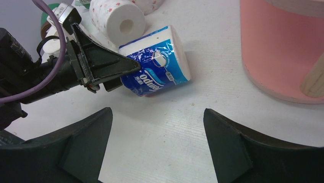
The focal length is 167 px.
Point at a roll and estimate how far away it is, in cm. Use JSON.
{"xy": [156, 72], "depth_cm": 27.8}
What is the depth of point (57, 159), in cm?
7.0
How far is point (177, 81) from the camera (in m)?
0.29
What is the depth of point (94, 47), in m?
0.27
